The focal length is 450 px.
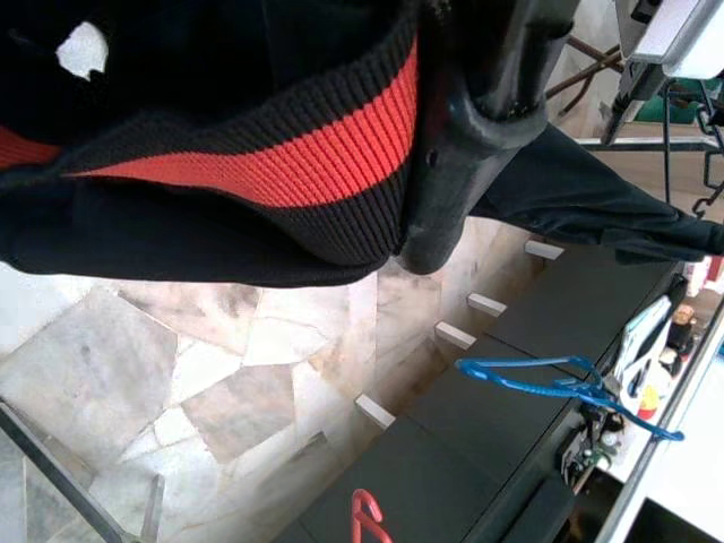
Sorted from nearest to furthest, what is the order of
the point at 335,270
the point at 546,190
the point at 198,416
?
the point at 335,270
the point at 546,190
the point at 198,416

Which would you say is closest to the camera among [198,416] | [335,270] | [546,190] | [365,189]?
[365,189]

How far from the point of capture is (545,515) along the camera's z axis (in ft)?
3.530

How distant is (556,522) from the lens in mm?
1061

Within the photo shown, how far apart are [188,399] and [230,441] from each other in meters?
0.183

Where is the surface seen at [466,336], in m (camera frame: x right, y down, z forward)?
(0.350, 0.190, 1.489)

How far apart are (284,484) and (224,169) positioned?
53.80 inches

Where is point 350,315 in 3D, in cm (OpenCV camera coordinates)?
(-3.0, 9.9, 125.3)

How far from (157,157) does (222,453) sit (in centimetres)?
116.0

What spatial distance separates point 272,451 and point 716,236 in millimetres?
1080

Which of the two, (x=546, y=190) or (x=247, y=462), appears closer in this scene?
(x=546, y=190)

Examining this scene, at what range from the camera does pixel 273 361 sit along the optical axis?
1117 mm

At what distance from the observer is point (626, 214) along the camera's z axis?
0.704m

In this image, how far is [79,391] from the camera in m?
0.839

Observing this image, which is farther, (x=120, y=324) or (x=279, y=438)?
(x=279, y=438)

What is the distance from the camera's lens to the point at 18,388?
77.3 centimetres

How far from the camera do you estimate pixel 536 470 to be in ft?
3.550

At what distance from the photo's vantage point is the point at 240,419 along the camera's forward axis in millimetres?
1101

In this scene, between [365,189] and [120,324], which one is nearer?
[365,189]

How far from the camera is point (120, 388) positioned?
885 mm

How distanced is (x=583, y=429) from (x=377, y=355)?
0.615 m

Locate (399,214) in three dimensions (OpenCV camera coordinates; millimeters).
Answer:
(7, -11, 75)

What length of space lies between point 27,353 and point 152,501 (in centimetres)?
37.3
